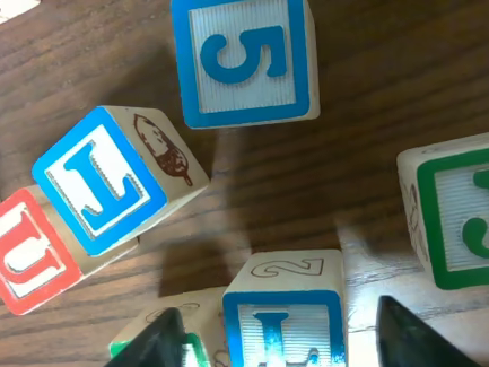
Tell me whether the tilted blue block near (x=97, y=178) is left or right of the end effector.

left

If the gripper moves 3.9 centimeters in the direction it points, is it still short of the tilted blue block near (x=97, y=178), or not? Write 1 for yes and 0 for no.

0

Going by the picture from the wrist, should the gripper shift up or shift down to point at the tilted blue block near (x=97, y=178)?

up

